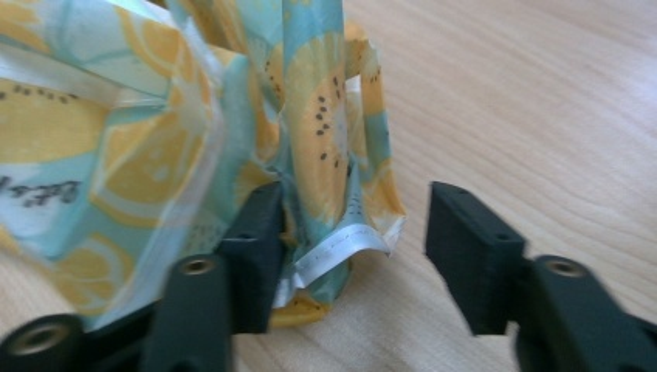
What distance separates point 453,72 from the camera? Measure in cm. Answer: 18.9
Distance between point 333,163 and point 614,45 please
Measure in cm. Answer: 23.5
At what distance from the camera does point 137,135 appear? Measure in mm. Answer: 83
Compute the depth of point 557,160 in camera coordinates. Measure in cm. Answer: 16.2
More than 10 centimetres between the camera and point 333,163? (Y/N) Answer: N
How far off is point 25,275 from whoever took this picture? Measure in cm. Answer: 11.9
